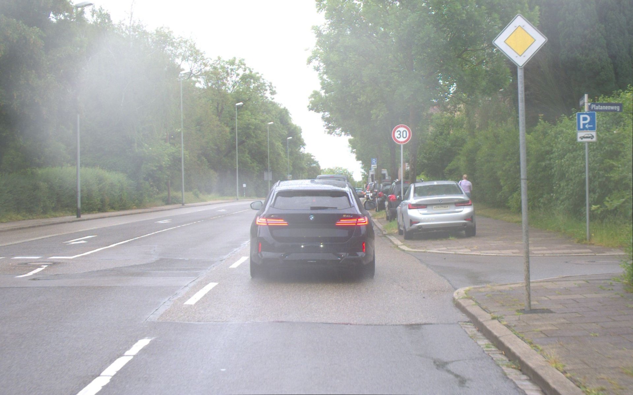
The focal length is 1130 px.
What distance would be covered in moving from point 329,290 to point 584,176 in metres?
12.8

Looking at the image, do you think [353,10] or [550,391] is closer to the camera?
[550,391]

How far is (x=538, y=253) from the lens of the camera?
22.3 metres

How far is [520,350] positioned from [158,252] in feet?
43.7

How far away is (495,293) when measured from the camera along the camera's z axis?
43.8 ft

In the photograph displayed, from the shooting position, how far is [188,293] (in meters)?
14.2

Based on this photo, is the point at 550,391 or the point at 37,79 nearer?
the point at 550,391

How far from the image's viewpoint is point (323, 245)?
52.2ft

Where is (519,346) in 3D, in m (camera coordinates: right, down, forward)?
(1.75, 1.30, 9.62)

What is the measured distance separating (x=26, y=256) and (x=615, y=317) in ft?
40.8

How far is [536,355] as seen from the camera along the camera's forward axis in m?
9.12

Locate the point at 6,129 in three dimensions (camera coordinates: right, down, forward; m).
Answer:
(-14.32, -2.96, 52.52)

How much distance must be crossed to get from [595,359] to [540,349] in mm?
749

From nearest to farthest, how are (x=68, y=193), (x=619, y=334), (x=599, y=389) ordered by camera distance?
(x=599, y=389) → (x=619, y=334) → (x=68, y=193)

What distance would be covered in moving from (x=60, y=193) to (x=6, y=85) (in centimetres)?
973

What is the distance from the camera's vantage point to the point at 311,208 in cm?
1598

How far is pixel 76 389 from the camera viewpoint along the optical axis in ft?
25.7

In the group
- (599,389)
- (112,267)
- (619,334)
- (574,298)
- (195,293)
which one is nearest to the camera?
(599,389)

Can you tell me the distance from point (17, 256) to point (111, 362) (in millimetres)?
12018

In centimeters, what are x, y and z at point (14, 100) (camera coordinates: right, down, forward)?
(-1245, -385, 4688)

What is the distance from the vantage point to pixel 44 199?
2027 inches

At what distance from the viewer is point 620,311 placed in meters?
11.4
